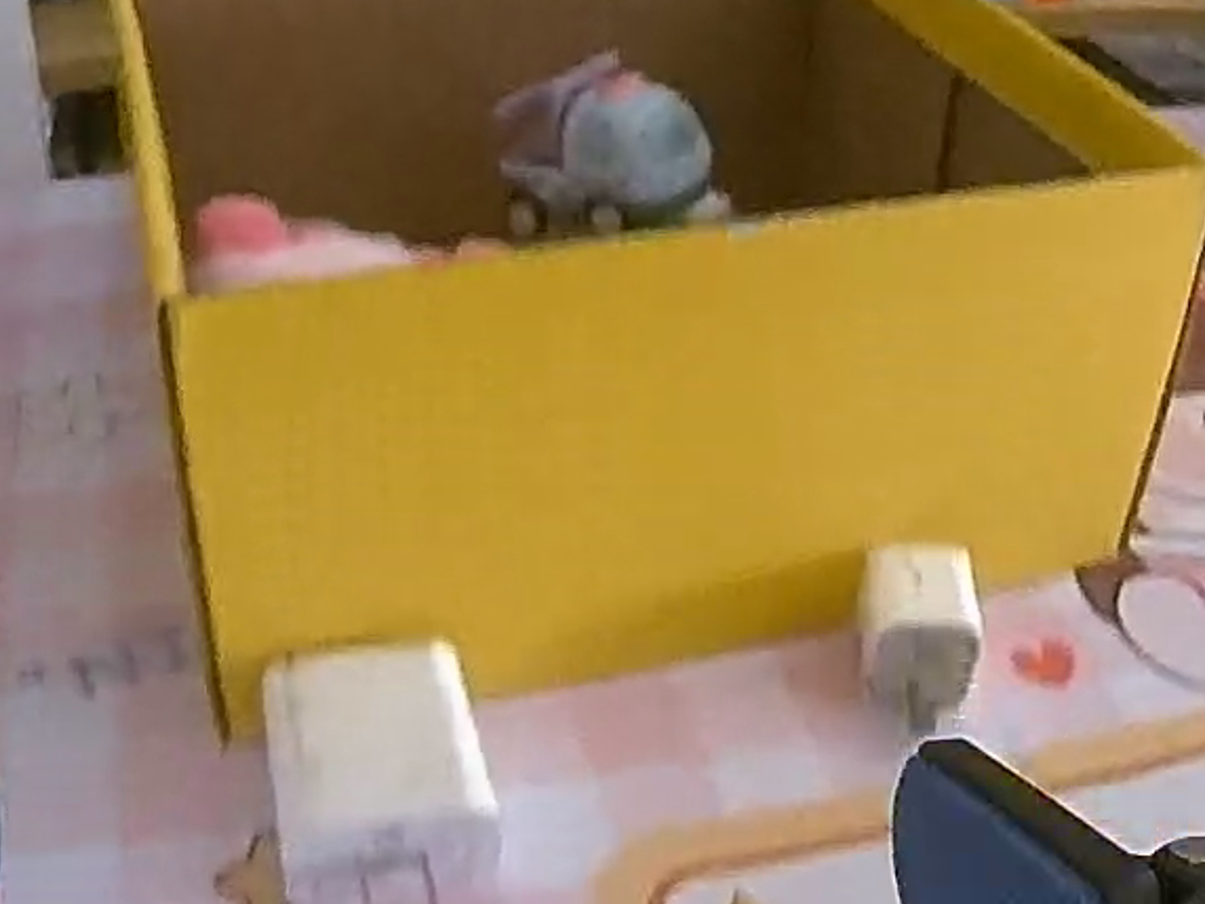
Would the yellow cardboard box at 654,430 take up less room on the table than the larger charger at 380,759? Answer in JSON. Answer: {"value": "no"}
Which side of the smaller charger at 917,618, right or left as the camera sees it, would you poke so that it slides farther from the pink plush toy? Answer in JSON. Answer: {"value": "left"}
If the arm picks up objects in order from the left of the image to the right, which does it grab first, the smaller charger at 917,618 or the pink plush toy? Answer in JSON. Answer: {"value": "the pink plush toy"}
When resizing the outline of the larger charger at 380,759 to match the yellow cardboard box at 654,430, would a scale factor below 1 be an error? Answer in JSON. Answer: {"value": "yes"}
